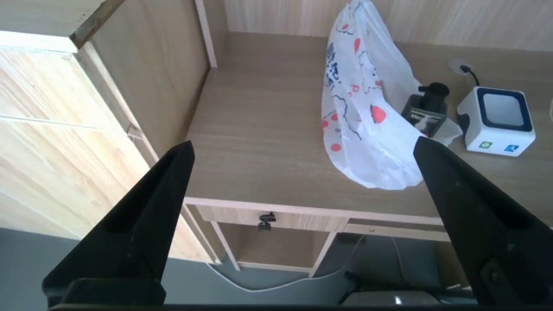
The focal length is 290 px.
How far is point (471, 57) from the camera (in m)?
0.648
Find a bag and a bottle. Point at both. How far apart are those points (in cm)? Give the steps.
Bag: pixel (369, 135), depth ≈ 42.9 cm
Bottle: pixel (425, 111), depth ≈ 43.1 cm
Gap in the image plane ≈ 9.3 cm
Depth gap = 43.1 − 42.9 = 0.2 cm
Straight-line distance = √(gap in the image plane² + depth gap²) = √(9.3² + 0.2²) = 9.3 cm
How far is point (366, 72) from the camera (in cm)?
41.5
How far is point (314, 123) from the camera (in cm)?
53.5
